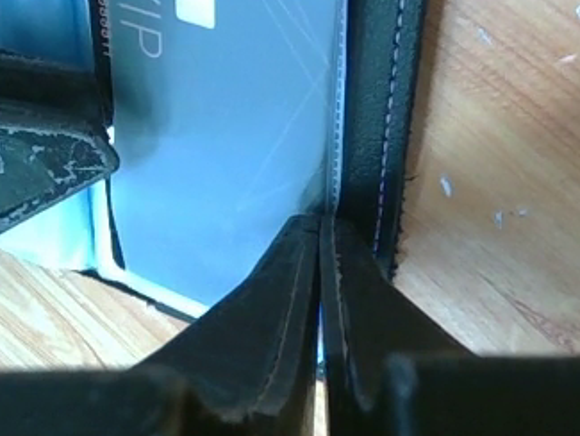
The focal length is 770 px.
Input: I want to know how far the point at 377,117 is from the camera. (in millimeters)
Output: 132 millimeters, roughly.
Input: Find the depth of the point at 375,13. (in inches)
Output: The camera is 4.8 inches from the point at 375,13.
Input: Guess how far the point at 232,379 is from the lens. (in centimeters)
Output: Roughly 7.5 centimeters.
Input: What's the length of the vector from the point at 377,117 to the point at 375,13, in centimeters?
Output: I get 1.8 centimeters.
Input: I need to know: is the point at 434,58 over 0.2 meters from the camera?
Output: no
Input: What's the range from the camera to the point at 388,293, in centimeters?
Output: Around 10.0 centimeters.
